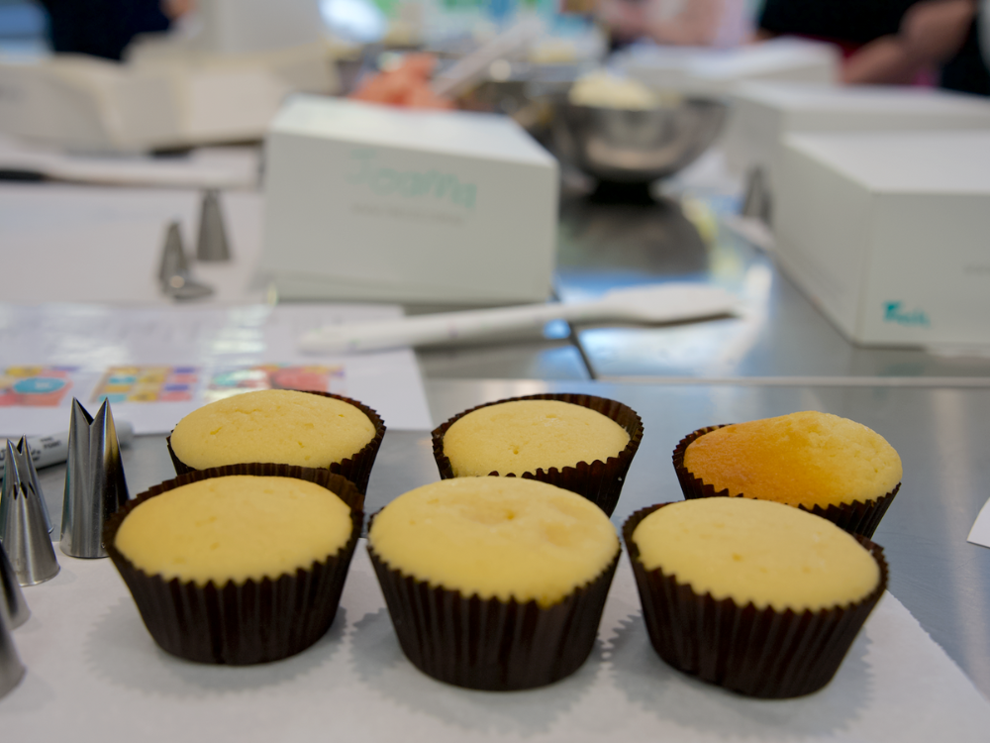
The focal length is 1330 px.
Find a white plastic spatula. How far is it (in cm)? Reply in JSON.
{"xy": [528, 316], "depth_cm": 63.8}
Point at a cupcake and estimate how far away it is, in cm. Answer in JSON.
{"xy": [751, 591], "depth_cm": 41.1}
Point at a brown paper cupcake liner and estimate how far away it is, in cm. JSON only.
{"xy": [745, 632], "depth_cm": 41.0}
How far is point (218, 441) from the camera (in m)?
0.473
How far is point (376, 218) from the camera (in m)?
0.669
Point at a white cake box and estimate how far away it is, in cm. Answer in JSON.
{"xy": [406, 206], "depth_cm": 66.9}
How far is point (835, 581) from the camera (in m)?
0.414
